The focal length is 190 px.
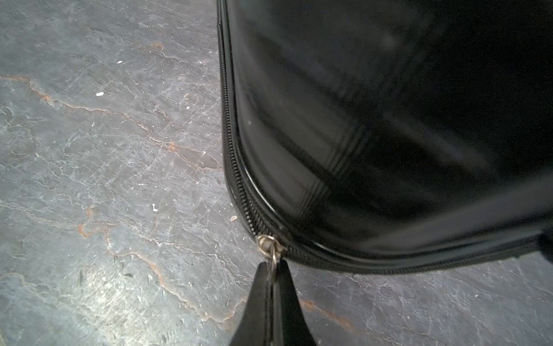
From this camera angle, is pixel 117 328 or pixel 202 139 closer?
pixel 117 328

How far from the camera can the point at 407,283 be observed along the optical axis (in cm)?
18.3

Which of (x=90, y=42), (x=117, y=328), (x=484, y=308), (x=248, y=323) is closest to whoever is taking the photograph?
(x=248, y=323)

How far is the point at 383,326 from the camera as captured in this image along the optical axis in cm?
16.5

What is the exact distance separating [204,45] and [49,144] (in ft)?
0.765

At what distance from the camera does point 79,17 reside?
0.309m

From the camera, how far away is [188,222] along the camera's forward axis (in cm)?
18.4

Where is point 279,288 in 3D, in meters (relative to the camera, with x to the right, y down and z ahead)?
(0.003, 0.044, 0.077)

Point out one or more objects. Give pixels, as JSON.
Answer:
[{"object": "zipper track", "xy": [236, 174]}, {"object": "silver slider", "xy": [269, 244]}]

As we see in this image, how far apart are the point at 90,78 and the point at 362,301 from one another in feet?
1.292

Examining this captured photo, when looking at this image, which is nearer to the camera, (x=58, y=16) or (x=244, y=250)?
(x=244, y=250)

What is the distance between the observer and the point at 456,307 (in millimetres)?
179

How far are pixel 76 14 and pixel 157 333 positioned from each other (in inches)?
17.66

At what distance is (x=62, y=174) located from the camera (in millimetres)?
190

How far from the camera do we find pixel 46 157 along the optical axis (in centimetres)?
19.6

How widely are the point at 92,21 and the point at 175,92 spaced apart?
0.680 feet

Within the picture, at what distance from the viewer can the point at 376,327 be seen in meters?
0.163

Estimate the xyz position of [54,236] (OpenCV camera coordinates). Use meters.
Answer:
(-0.186, 0.054, 0.165)
